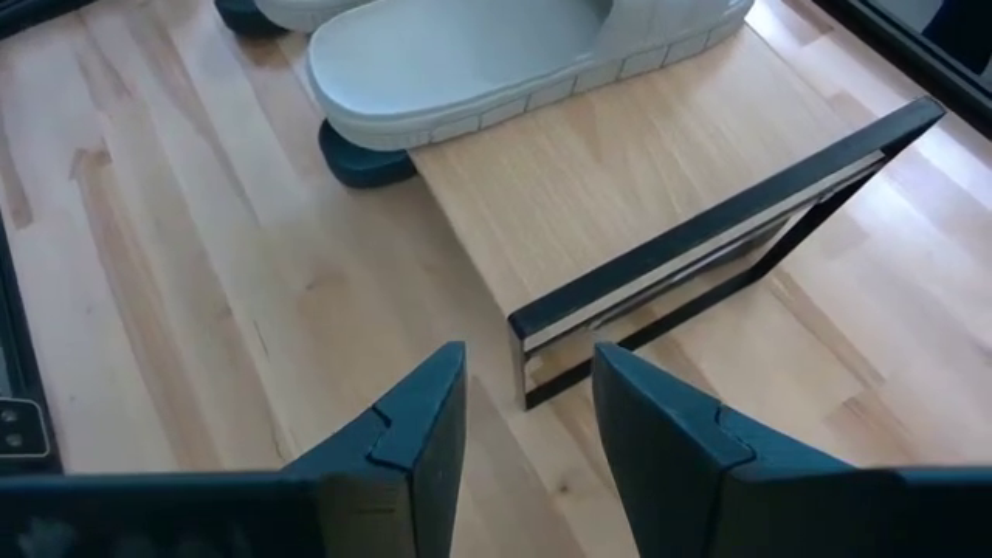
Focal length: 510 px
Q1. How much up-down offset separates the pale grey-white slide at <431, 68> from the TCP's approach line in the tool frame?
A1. Up 6 cm.

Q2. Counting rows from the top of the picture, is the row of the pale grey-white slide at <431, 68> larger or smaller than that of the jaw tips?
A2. Smaller.

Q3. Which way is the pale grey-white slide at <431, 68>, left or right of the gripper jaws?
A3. Left.

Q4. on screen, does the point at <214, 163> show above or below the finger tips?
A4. Above.

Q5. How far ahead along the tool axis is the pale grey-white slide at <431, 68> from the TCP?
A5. ~16 cm.

